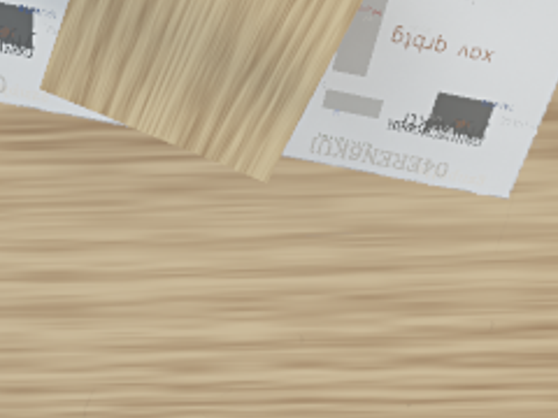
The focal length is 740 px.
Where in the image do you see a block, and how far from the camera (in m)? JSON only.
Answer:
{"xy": [208, 3], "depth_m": 0.141}

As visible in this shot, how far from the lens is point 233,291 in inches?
13.29

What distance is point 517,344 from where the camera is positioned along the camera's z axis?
0.356 m

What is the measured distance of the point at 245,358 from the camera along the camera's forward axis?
357 mm

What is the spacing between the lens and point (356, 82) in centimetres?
20.3

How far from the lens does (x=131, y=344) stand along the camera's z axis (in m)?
0.352

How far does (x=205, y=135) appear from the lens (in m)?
0.155

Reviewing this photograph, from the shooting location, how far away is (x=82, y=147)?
30.1 cm

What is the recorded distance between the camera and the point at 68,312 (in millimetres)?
341
